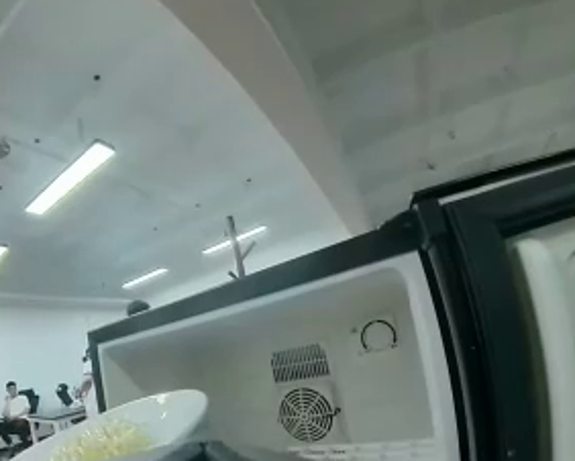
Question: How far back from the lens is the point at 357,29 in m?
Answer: 2.78

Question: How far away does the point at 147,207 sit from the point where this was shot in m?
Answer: 4.36

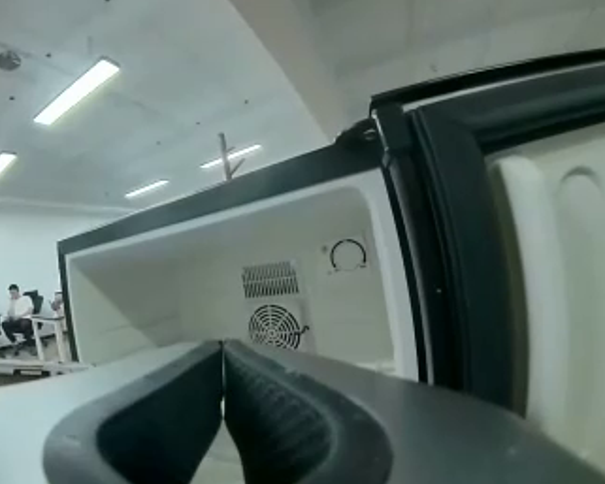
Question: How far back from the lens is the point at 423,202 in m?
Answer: 0.12

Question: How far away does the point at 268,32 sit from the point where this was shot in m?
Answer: 1.13

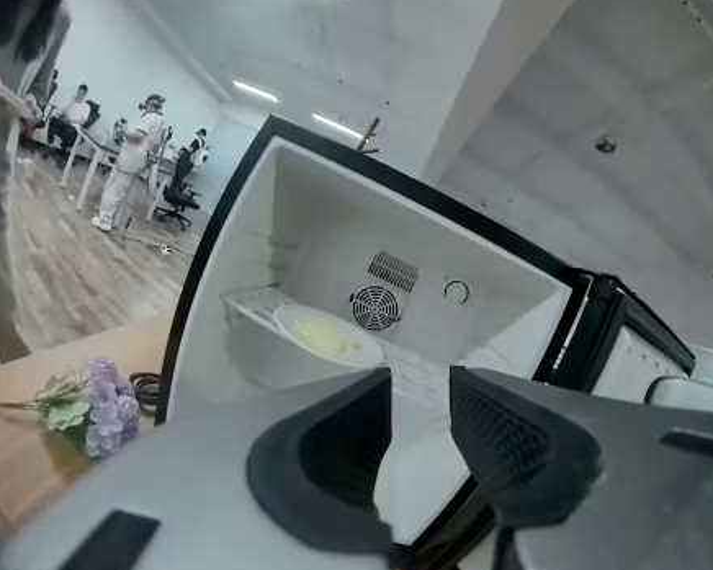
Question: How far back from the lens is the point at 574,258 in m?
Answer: 4.12

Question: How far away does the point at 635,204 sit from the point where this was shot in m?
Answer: 1.99

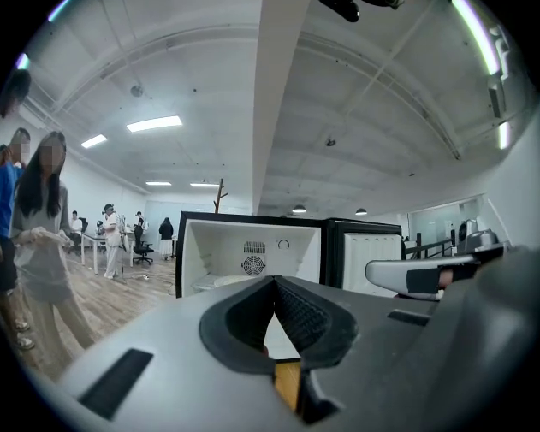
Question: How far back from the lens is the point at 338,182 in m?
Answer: 4.56

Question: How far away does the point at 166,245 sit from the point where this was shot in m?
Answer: 3.50

